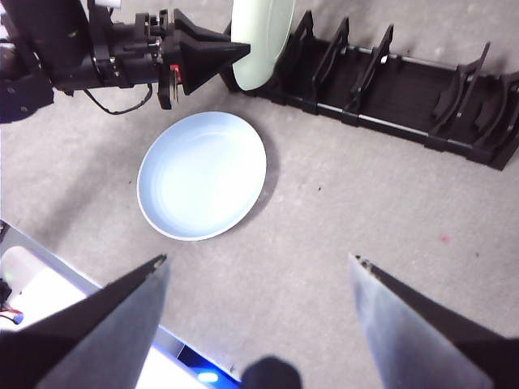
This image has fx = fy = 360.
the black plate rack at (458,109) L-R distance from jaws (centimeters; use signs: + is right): 23.1
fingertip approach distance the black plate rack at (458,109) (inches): 13.0
